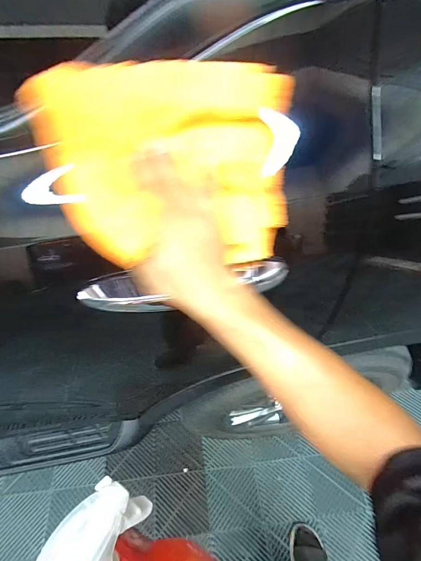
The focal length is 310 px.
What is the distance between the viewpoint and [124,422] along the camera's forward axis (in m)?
0.97

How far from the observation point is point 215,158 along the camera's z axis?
30.1 cm

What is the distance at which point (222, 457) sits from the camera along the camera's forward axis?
1242mm

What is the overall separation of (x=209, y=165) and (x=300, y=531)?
4.246 ft

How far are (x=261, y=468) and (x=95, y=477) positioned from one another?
2.114 ft

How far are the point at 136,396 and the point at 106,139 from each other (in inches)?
53.76

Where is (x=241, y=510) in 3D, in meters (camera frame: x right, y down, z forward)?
(0.115, 0.848, 1.150)

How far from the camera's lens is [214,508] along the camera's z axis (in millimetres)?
1149

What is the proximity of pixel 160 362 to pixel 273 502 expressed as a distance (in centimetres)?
72.5

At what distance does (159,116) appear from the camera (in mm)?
289

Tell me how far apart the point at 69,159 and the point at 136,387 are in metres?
1.35

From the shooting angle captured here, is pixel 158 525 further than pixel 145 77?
Yes

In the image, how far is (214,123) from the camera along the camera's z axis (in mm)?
293

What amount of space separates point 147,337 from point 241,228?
1.31 metres

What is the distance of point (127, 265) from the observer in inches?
10.52

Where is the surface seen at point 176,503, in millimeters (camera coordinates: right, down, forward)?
(-128, 830, 1163)

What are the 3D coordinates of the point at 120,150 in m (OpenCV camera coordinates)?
(-0.083, -0.121, 0.290)

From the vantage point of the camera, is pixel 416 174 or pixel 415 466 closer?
pixel 415 466

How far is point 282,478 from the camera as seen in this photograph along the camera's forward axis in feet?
3.88

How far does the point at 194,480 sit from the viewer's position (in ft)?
3.94

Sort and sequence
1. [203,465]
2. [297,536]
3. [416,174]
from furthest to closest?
1. [416,174]
2. [203,465]
3. [297,536]

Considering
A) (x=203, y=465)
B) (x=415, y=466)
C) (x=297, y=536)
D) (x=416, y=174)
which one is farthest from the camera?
(x=416, y=174)
